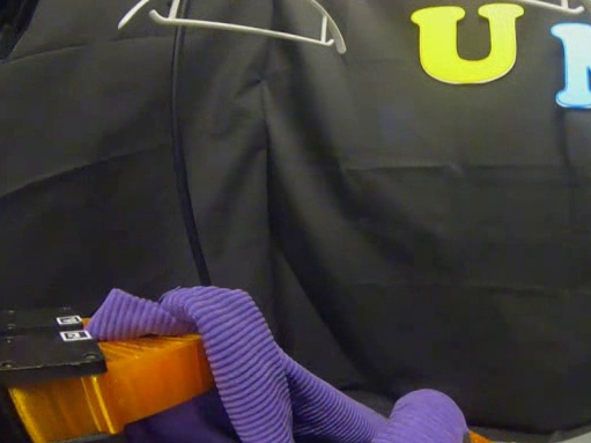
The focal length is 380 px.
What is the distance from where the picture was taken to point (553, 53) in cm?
70.8

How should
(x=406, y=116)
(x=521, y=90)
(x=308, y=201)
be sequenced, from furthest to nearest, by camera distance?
(x=308, y=201) > (x=406, y=116) > (x=521, y=90)

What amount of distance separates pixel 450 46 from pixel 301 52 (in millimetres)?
459

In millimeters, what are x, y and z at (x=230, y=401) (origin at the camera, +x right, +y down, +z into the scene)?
(-30, 71, 122)

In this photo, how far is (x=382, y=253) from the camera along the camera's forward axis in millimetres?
1071

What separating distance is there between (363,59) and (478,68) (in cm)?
33.3

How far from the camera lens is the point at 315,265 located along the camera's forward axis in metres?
1.21

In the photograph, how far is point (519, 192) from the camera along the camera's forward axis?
0.82m

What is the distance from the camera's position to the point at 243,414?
0.394 ft

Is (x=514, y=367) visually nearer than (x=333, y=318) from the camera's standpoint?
Yes

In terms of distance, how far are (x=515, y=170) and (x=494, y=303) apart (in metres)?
0.44

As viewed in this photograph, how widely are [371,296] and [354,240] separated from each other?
8.28 inches

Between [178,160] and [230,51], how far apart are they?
0.65 m

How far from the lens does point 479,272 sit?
3.021ft

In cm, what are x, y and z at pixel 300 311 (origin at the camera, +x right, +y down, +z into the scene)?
(0.5, 35.5, 128.7)

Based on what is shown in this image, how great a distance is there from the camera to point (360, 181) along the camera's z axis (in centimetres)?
106.5

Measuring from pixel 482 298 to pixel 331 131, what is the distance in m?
0.72

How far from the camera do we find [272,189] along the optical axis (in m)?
1.24

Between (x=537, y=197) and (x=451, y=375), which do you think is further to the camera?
(x=451, y=375)

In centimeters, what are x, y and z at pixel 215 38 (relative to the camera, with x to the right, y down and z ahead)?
(-32.4, -64.2, 103.6)

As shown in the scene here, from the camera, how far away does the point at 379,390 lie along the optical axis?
3.972ft

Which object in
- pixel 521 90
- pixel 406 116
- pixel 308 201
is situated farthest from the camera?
pixel 308 201
